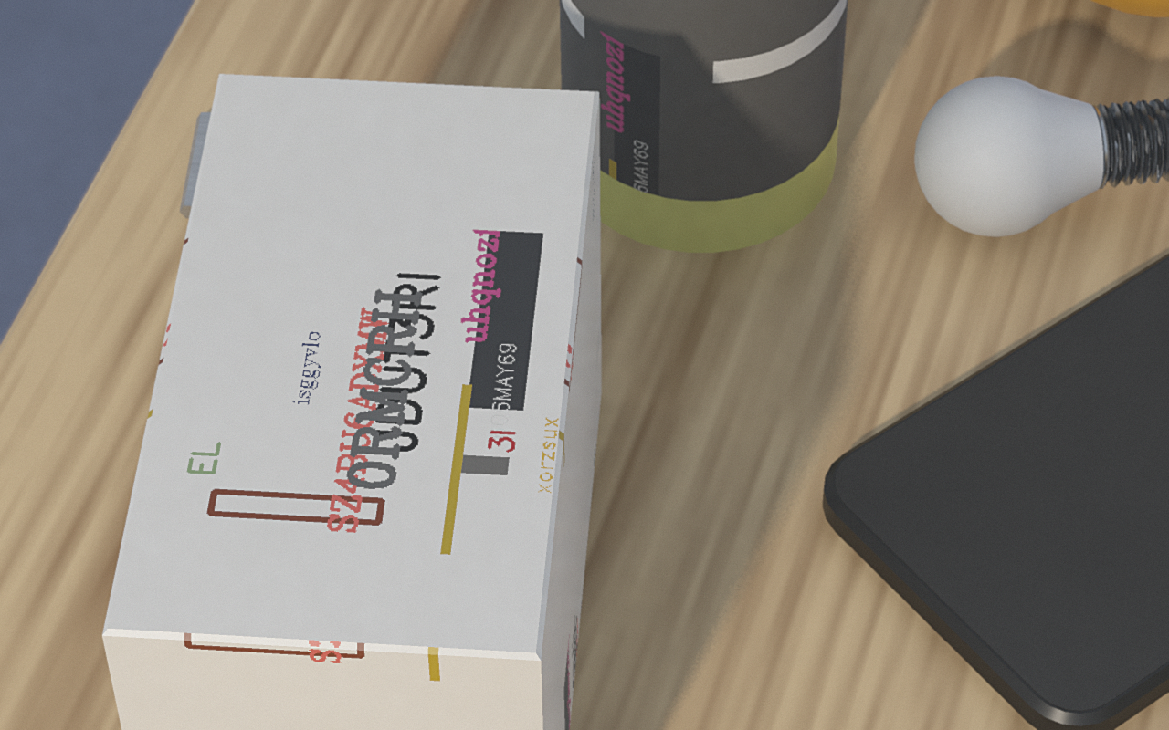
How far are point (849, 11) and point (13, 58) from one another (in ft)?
4.05

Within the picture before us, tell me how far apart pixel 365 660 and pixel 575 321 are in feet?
0.24

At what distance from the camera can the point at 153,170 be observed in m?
0.67

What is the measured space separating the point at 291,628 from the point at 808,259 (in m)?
0.19

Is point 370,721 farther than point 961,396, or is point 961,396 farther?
point 961,396

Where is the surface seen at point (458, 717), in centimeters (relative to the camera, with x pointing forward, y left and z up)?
(50.1, 1.9, -5.4)

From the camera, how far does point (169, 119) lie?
2.212ft

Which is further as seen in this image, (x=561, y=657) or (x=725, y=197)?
(x=725, y=197)

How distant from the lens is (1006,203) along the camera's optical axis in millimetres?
631

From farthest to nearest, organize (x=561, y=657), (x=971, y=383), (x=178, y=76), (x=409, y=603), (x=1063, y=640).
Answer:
1. (x=178, y=76)
2. (x=971, y=383)
3. (x=1063, y=640)
4. (x=561, y=657)
5. (x=409, y=603)

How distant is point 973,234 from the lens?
65.2cm

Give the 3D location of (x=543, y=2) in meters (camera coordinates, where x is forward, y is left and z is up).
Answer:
(0.695, 0.009, 0.077)

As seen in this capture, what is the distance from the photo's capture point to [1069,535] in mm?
593

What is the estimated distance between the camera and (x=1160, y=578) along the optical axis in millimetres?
587

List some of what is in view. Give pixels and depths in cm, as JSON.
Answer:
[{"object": "bulb", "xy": [1031, 152], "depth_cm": 62.9}]

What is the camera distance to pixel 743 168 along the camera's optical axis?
24.88 inches

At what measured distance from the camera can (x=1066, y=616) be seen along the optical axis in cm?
58.1
